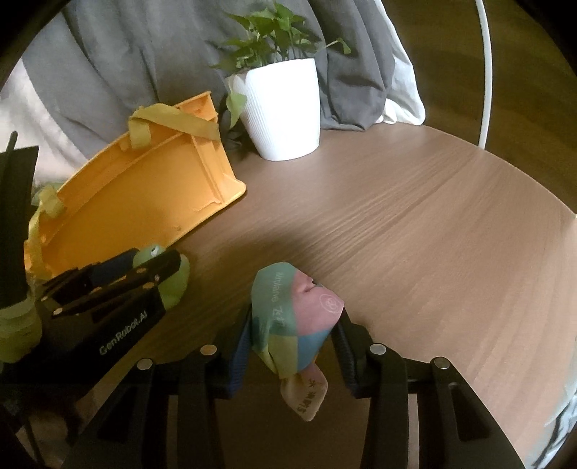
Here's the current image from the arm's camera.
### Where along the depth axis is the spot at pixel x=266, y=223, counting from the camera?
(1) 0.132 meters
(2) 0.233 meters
(2)

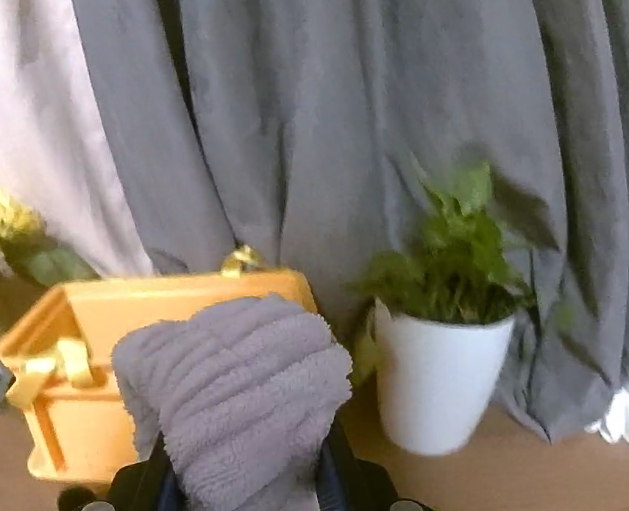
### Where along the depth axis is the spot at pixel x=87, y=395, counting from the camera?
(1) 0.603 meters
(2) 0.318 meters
(2)

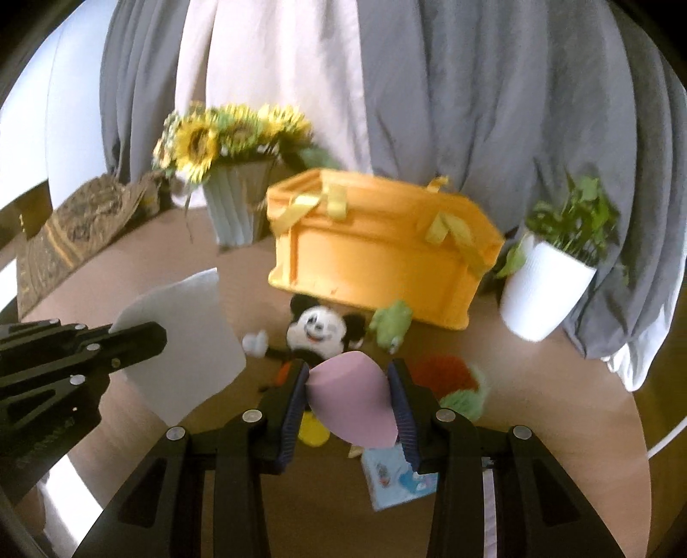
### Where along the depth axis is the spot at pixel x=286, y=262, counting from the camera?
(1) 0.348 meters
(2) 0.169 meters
(1)

